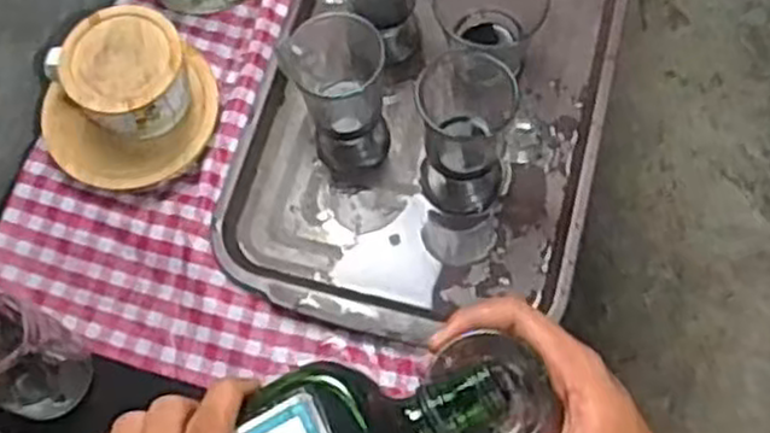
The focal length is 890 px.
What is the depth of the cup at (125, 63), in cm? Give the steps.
Edges: (44, 67), (186, 67)
Physical span ≈ 12.5 cm
Span in pixels = 186 - 44 = 142 px
Depth = focal length * physical span / span in pixels = 890 * 12.5 / 142 = 78.3 cm
